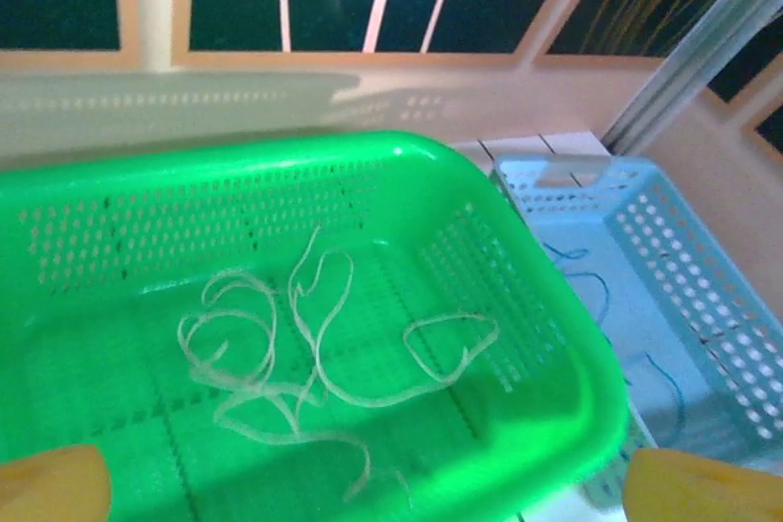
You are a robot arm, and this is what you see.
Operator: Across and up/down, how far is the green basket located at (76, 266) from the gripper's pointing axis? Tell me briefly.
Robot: Move 178 mm to the left and 62 mm down.
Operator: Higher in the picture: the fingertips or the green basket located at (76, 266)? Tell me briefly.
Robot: In the picture, the green basket located at (76, 266) appears higher than the fingertips.
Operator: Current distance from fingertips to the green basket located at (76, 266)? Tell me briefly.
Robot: 293 mm from the fingertips.
